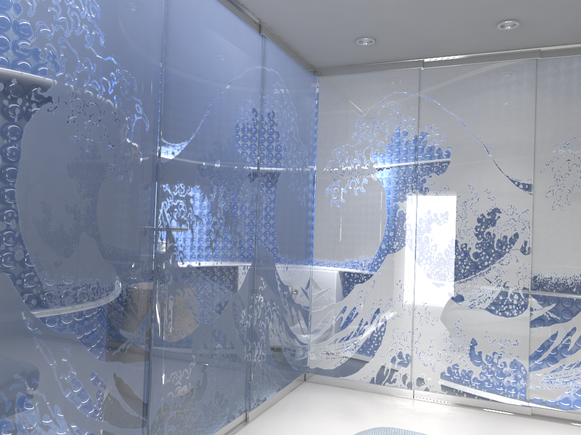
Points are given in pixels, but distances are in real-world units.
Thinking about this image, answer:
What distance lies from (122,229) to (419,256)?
2.54 metres

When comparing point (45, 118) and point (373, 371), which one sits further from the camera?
point (373, 371)

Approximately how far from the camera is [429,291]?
13.2 feet

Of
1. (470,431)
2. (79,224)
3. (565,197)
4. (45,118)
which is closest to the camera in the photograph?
(45,118)

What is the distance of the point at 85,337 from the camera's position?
2126 millimetres

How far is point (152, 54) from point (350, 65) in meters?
2.24

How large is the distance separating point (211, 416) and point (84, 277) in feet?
4.50

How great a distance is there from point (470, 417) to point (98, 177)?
3.08 m

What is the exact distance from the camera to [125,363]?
236cm

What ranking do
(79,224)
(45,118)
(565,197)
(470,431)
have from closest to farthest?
(45,118) < (79,224) < (470,431) < (565,197)

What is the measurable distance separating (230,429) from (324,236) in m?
1.78

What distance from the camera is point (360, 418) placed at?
3585mm

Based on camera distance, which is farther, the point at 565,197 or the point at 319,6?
the point at 565,197

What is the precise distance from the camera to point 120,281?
2.31 m

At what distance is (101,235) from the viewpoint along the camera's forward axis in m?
2.20

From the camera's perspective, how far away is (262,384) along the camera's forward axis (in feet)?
11.9

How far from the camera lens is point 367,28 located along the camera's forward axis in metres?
3.51

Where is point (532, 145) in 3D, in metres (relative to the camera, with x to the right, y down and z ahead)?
(1.81, -0.54, 3.77)

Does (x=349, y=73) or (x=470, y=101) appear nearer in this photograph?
(x=470, y=101)

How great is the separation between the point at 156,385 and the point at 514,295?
8.81ft

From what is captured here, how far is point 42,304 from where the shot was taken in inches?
75.8

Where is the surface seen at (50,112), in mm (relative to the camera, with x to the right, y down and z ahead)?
(-924, -405, 1935)

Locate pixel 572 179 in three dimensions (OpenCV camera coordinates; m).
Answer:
(2.07, -0.28, 3.68)
